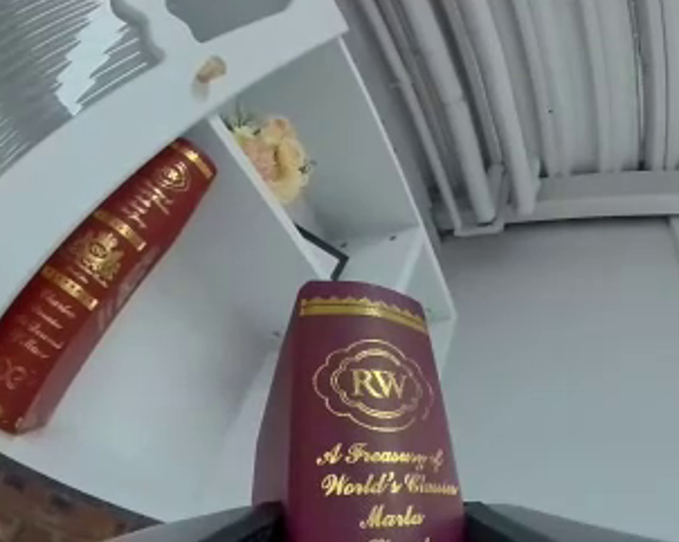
1. Please verify whether the lens is less than 100 centimetres from the point at 426,187. (yes/no)
No
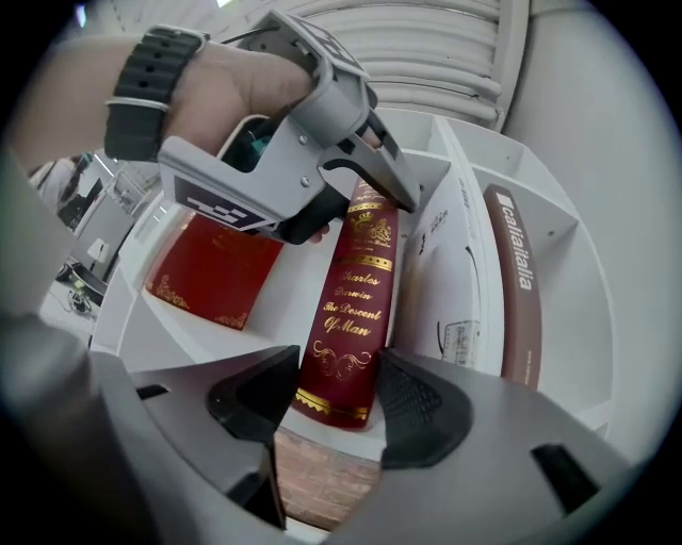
2. Please verify whether the lens is less than 96 centimetres from the point at 314,266. (yes/no)
Yes
